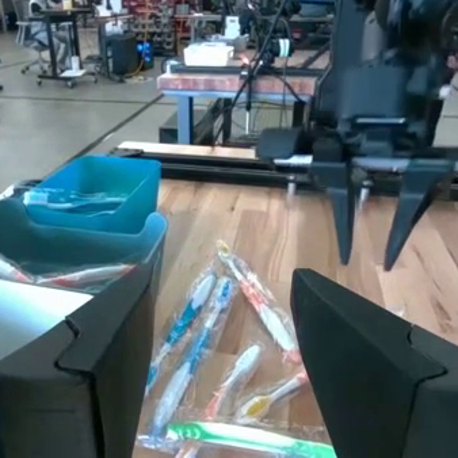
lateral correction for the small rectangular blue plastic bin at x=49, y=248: left
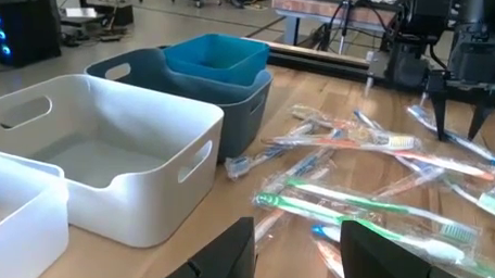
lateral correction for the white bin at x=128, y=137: left
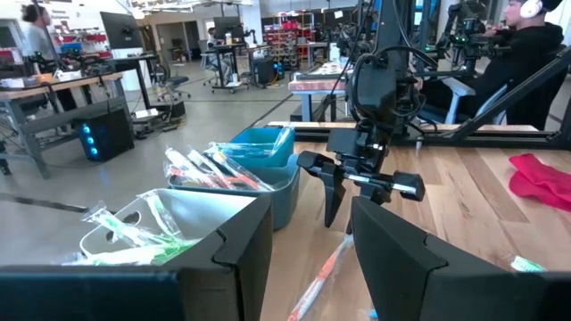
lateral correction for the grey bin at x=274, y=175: left
